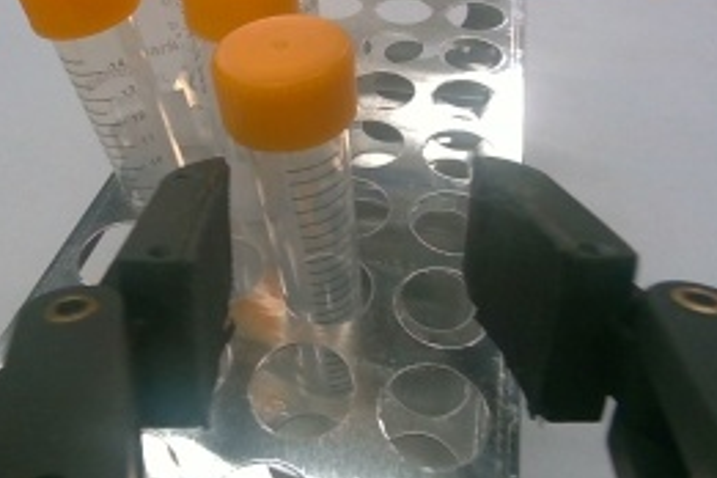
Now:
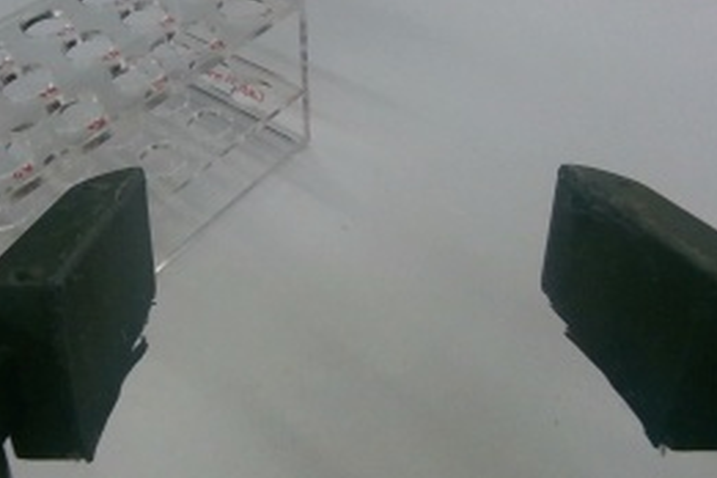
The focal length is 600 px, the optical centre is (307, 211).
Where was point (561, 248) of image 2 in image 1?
on the gripper
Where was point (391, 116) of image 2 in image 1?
out of view
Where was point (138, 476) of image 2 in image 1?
out of view
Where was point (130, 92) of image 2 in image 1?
out of view
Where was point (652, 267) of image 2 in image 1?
on the gripper
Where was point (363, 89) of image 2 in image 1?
out of view
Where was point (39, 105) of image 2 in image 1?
out of view
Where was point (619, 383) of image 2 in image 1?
on the gripper
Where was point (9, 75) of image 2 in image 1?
out of view
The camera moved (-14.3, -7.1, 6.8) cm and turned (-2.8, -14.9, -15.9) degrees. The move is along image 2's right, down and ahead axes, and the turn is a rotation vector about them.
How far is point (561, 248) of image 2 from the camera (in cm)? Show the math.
Same point in image 1: it moves with the camera, so can't triangulate
Depth by eye: about 9.6 cm
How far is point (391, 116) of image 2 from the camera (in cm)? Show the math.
Same point in image 1: out of view, so can't triangulate
Depth by eye: about 27.3 cm
